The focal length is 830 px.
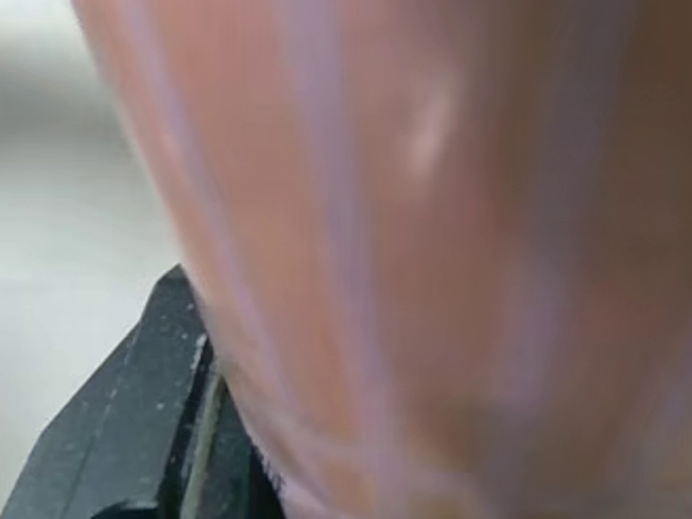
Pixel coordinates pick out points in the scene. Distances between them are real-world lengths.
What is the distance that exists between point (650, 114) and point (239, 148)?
2.7 cm

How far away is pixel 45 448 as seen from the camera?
65 millimetres

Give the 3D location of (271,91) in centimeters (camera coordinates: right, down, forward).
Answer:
(-0.5, -1.1, 5.3)

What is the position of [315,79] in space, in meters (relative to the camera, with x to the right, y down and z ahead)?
(-0.002, -0.011, 0.052)

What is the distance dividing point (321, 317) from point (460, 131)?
0.061 ft

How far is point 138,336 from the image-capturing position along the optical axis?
73mm

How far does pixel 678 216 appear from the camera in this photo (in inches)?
2.02

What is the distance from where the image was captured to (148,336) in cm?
7.3

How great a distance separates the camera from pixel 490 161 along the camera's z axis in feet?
0.167

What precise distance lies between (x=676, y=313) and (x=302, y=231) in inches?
1.02

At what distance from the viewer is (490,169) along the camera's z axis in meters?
0.051

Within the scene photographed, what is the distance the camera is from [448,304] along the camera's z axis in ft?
0.187

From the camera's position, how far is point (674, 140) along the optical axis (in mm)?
49

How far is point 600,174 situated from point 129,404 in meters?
0.041

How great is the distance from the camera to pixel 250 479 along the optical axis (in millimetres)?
64

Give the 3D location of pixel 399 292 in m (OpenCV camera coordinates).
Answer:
(0.004, 0.002, 0.058)

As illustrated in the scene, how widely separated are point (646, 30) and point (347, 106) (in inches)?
0.74

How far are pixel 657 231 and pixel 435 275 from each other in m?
0.015
